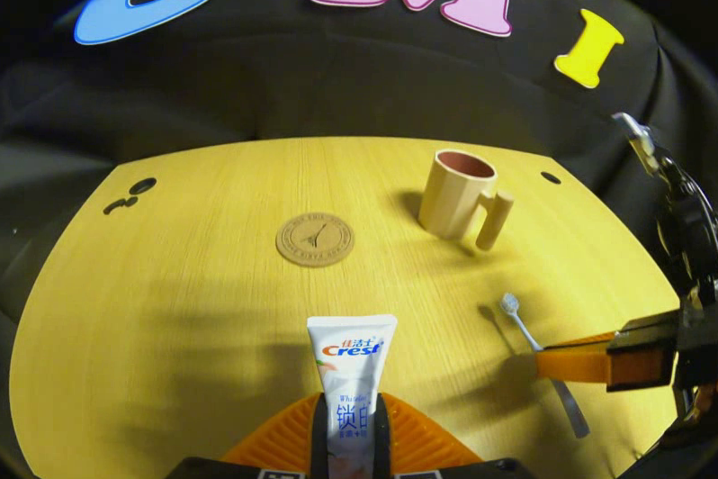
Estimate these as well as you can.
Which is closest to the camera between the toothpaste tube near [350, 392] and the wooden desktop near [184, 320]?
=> the toothpaste tube
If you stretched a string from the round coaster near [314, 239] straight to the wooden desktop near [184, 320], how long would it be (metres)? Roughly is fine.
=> about 0.17 m
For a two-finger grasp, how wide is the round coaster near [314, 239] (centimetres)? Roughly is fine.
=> about 9 cm
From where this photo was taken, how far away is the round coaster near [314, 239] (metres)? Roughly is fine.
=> about 0.32 m
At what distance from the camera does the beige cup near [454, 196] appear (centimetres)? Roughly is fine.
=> about 29 cm
